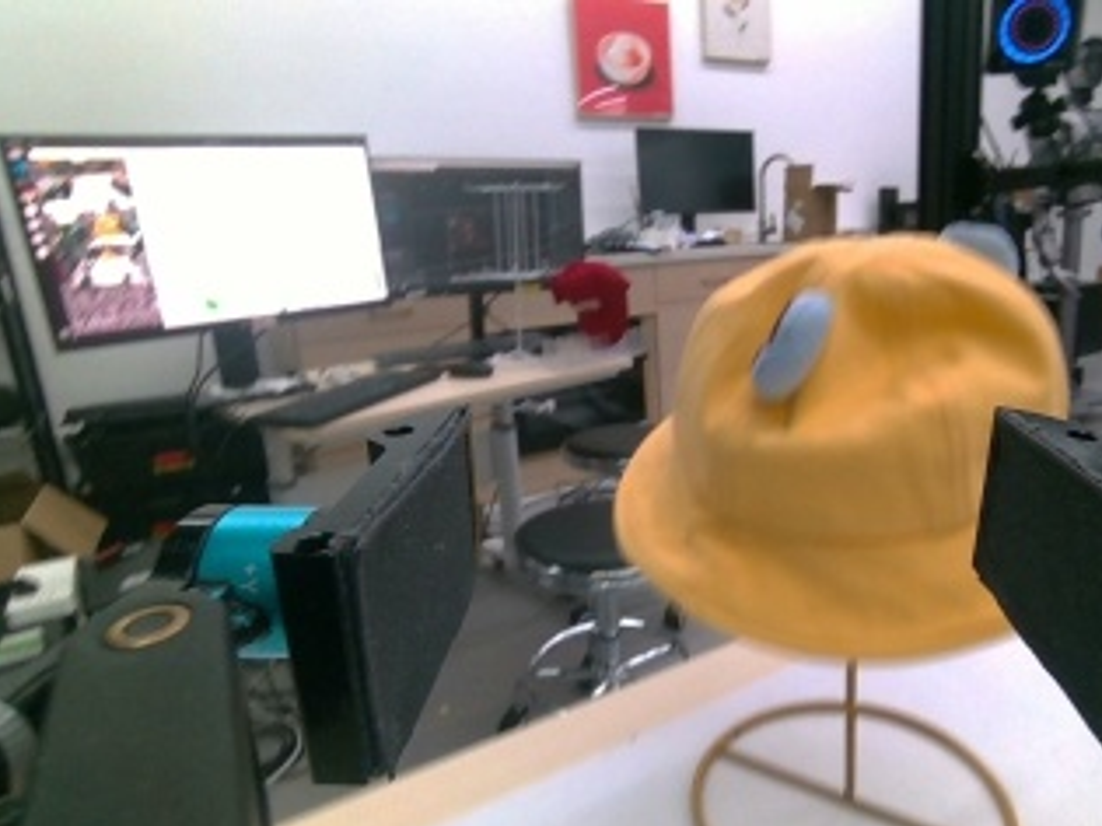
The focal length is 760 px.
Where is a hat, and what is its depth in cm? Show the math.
Location: (795, 512)
Edge pixels: (788, 645), (901, 236)
Apparent span = √((901 - 788)² + (645 - 236)²) = 424 px
True span ≈ 16.2 cm
Distance from the camera = focal length × true span / apparent span = 760 × 16.2 / 424 = 29.0 cm
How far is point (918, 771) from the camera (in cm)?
40.4
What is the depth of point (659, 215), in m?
3.333
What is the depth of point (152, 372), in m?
2.600
